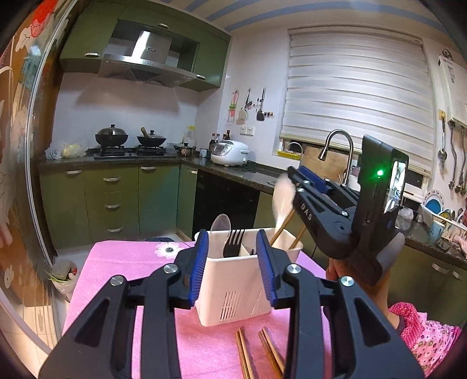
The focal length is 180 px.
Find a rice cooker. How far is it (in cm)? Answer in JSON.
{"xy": [227, 152], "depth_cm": 140.0}
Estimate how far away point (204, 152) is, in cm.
194.3
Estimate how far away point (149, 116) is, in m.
1.712
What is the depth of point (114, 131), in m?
1.218
